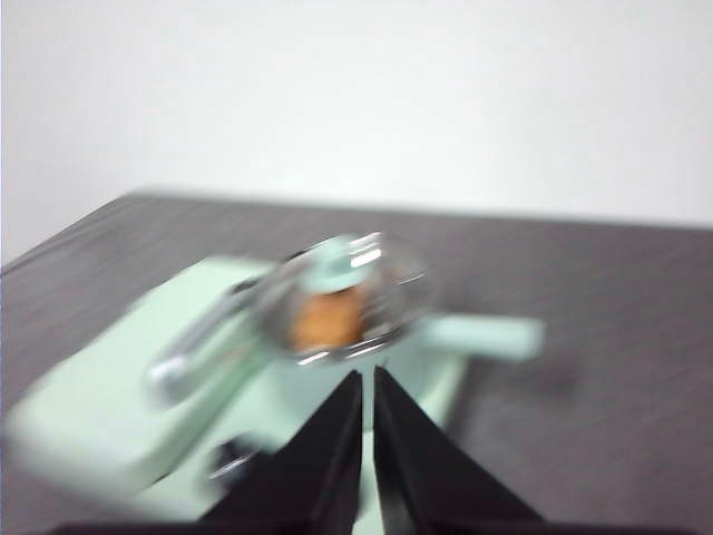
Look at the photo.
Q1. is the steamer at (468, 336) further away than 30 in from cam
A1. No.

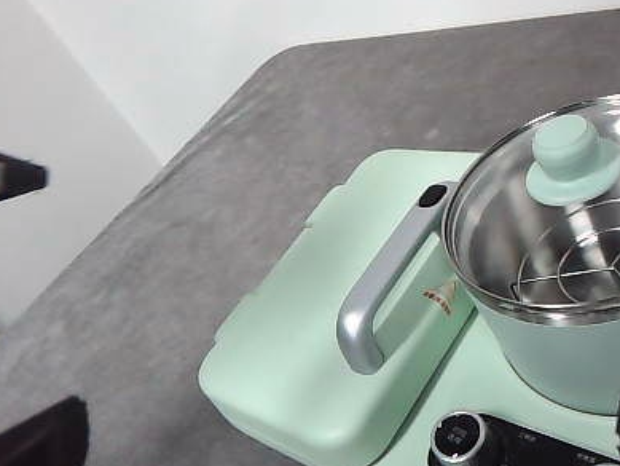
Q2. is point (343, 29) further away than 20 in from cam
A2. Yes.

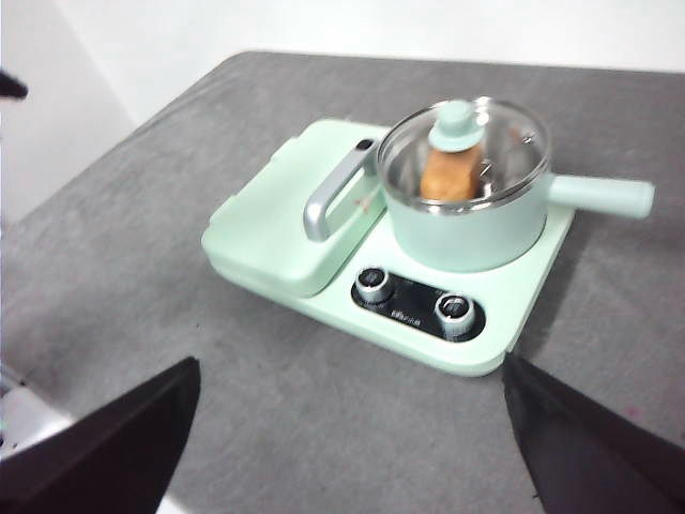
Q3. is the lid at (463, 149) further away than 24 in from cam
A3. No.

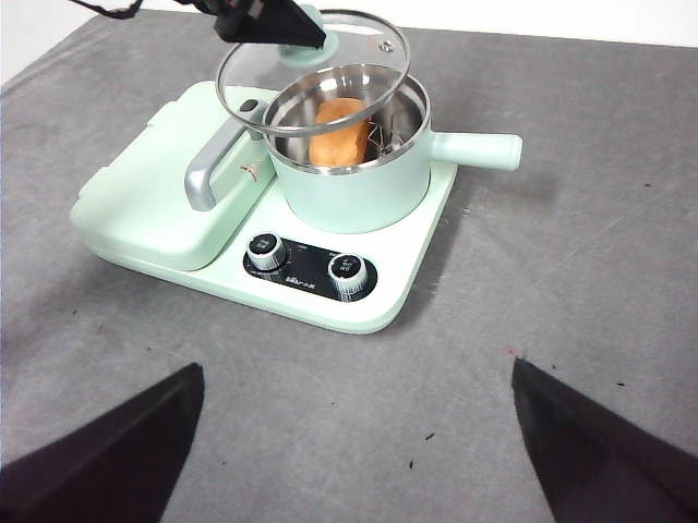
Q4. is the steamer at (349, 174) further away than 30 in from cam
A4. No.

